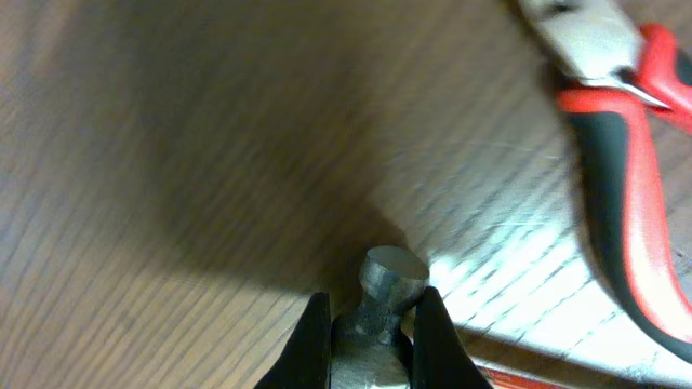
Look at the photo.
is the surface at column 107, row 195 further away than 5.7 in from cam
Format: JSON
Answer: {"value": false}
the surface at column 231, row 179 or the surface at column 646, row 139 nearer to camera
Format: JSON
Answer: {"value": "surface at column 646, row 139"}
please estimate depth for the surface at column 191, row 165
[inches] No need to be exact. Format: JSON
Answer: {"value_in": 4}
Depth estimate for the surface at column 51, row 70, please. [inches] No need to be exact. Format: JSON
Answer: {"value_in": 4}
How much distance lies between the surface at column 407, row 143 and the surface at column 231, row 179, point to point (inches)? No need to be exact. Format: JSON
Answer: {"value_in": 2}
Say the depth of the surface at column 397, row 311. [inches] No need to be exact. Format: JSON
Answer: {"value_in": 3}
For the log: distance between the surface at column 646, row 139 and the surface at column 51, row 70 (inches)? No need to be exact. Format: JSON
Answer: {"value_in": 6}
what depth is the surface at column 407, row 143 at
[inches] No need to be exact. Format: JSON
Answer: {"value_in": 4}
